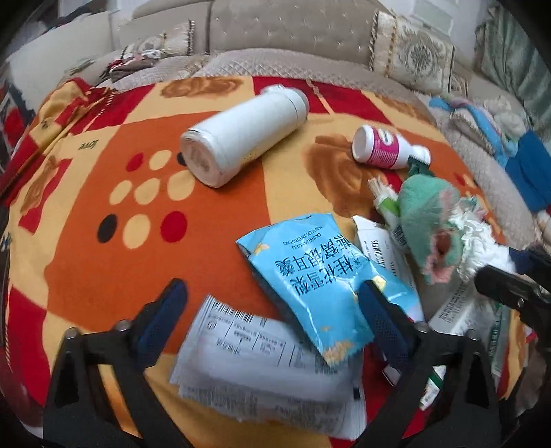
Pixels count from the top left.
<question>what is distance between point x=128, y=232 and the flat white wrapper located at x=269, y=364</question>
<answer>Just about 0.170 m.</answer>
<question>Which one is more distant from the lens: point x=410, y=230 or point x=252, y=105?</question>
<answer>The farther one is point x=252, y=105.</answer>
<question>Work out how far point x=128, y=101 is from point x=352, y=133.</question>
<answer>About 0.479 m.</answer>
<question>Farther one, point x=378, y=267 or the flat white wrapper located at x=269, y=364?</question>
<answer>My answer is point x=378, y=267.</answer>
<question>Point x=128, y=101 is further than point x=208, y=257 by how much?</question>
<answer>Point x=128, y=101 sits 0.174 m further back.</answer>
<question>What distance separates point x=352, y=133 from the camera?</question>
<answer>0.286 m, roughly.</answer>
